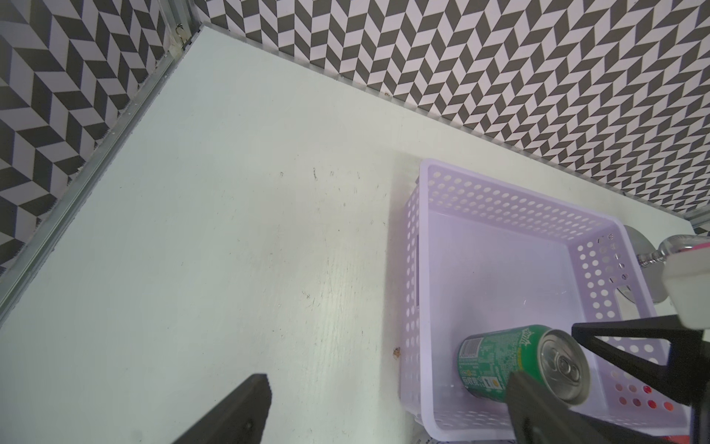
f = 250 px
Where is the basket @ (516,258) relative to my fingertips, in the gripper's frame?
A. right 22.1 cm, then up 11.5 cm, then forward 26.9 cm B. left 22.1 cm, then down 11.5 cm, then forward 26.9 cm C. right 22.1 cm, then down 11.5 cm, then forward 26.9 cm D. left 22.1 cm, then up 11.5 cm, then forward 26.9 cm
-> C
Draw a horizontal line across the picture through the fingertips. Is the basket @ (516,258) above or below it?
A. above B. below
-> A
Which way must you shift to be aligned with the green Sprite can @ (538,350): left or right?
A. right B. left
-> A
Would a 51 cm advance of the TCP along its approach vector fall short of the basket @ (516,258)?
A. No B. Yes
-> A
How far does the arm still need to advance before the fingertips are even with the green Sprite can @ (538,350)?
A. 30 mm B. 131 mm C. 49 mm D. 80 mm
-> D
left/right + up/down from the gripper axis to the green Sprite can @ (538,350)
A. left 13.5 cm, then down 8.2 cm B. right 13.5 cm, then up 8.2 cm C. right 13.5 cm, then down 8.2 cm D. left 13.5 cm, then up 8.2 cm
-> C
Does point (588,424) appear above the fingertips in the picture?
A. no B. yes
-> A
